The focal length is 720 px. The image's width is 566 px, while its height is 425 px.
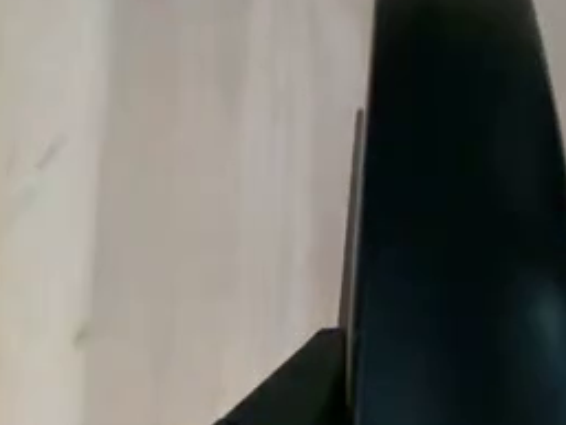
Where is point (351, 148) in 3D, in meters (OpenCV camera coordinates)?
(0.024, -0.022, 0.245)

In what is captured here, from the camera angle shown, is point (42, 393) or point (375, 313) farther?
point (42, 393)

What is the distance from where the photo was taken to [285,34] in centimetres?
24.6

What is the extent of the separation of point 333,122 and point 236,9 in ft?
0.16

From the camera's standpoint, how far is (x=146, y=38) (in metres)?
0.25

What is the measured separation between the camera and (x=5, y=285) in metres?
0.26

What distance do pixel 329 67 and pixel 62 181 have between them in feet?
0.32

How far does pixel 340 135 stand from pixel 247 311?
0.07 meters

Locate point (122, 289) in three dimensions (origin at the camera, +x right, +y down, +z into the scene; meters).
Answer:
(-0.054, 0.027, 0.253)

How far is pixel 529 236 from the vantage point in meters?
0.09

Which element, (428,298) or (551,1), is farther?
(551,1)

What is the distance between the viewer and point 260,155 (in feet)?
0.81

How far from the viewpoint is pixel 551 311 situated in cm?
7.8

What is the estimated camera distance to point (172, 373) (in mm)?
252

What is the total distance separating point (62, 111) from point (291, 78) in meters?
0.08

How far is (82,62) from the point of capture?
253 mm

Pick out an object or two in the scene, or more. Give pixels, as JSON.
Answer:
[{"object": "long black stapler", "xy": [467, 221]}]
